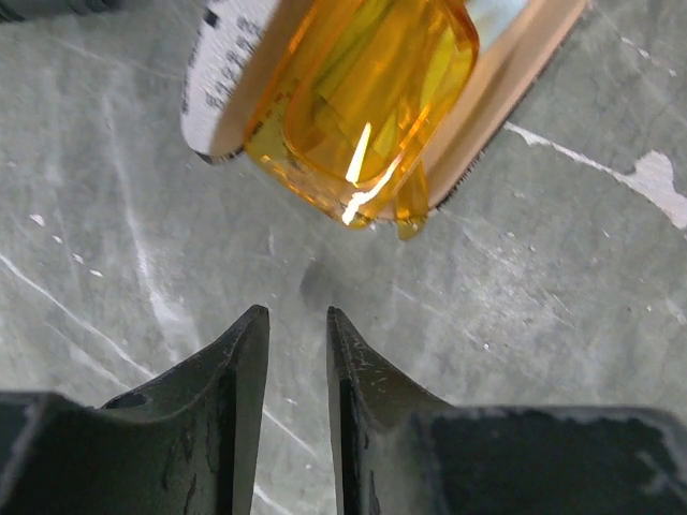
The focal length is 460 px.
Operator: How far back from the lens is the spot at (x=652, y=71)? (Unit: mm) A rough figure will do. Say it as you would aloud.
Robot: One hundred fifty-one millimetres.
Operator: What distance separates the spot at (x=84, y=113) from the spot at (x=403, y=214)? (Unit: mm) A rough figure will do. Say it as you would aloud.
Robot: One hundred twenty millimetres.
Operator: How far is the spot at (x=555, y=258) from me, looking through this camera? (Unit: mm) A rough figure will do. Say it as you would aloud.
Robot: One hundred sixty-five millimetres.
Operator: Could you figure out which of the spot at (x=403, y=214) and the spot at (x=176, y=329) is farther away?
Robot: The spot at (x=176, y=329).
